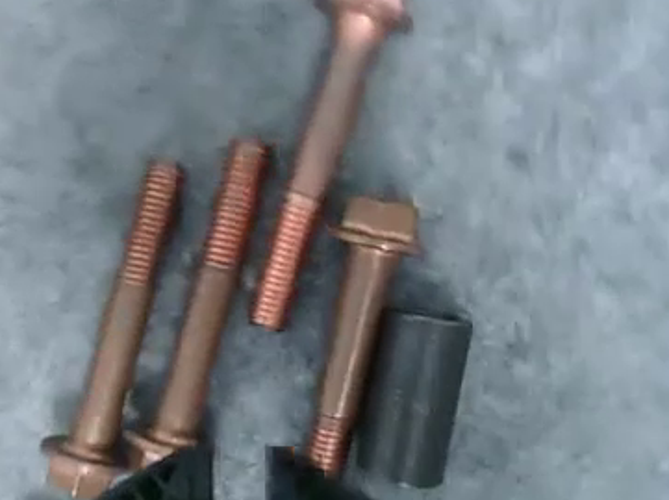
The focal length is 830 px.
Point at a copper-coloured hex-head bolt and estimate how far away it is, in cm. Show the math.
Pixel: (378, 230)
Edge pixels: (352, 433), (380, 201)
Size in the image = sqrt((380 - 352)^2 + (433 - 201)^2) = 234 px
Actual size ≈ 4.8 cm
Depth = focal length * actual size / size in the image = 830 * 4.8 / 234 = 17.0 cm
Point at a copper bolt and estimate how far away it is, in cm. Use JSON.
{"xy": [86, 462], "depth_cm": 17.6}
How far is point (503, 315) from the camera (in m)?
0.174
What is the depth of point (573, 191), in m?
0.170
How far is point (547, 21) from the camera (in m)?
0.168
